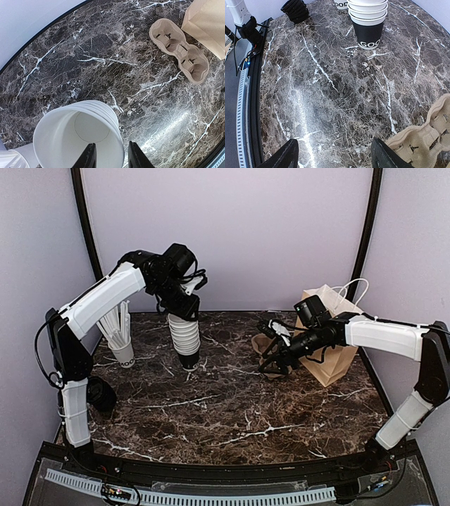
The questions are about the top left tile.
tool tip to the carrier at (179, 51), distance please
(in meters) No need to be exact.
Approx. 0.30 m
